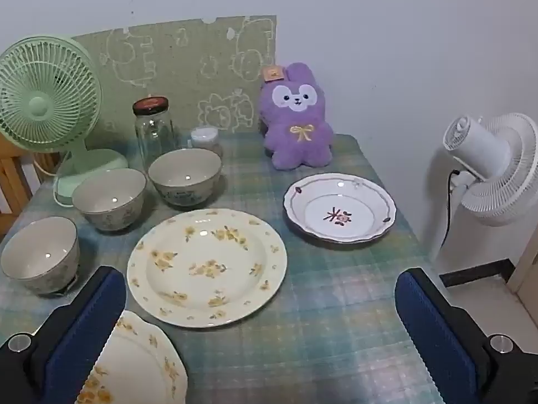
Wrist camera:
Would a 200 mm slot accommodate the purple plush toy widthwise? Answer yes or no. Yes
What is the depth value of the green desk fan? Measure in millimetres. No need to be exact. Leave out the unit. 456
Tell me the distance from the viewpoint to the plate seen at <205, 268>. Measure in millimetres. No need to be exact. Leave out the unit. 444
